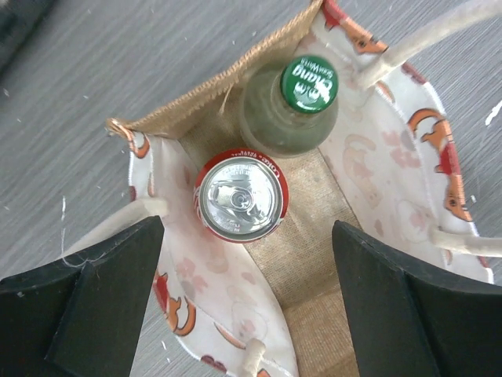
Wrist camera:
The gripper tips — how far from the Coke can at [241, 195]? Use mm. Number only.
48
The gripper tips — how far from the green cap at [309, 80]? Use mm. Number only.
73
